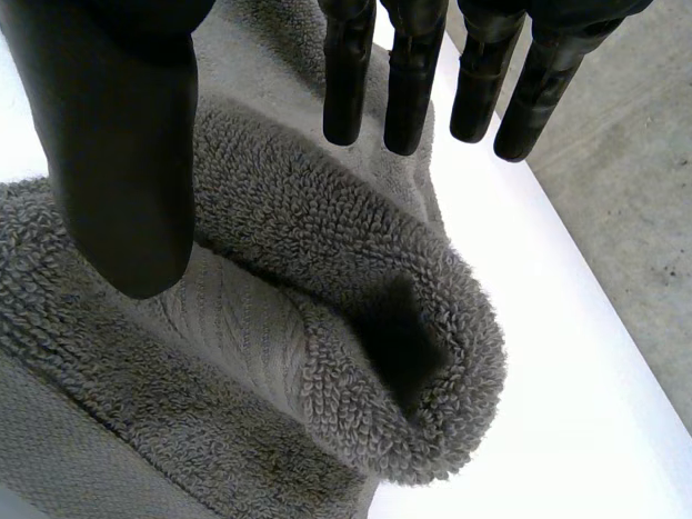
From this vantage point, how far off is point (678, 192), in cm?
53.2 centimetres

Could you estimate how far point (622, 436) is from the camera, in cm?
39.5 centimetres

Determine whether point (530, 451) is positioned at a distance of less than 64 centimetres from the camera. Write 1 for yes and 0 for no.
1

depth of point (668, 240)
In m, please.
0.540 metres

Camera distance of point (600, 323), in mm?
509 millimetres

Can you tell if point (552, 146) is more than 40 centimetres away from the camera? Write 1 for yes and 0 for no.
1

